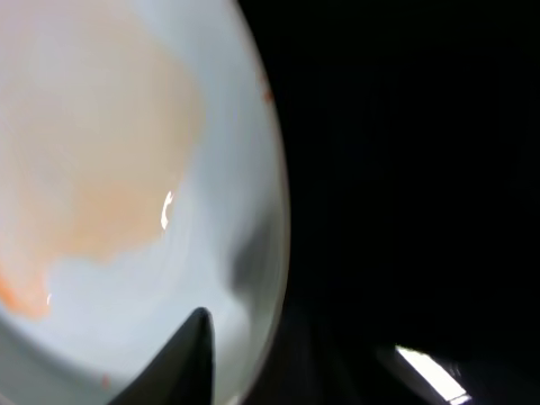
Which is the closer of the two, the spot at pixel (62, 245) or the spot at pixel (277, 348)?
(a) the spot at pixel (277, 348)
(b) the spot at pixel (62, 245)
(a) the spot at pixel (277, 348)
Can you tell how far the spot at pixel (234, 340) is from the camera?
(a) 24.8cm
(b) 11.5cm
(b) 11.5cm
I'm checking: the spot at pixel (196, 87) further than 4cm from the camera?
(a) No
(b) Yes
(b) Yes
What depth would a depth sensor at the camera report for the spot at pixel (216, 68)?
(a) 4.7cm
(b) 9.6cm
(b) 9.6cm
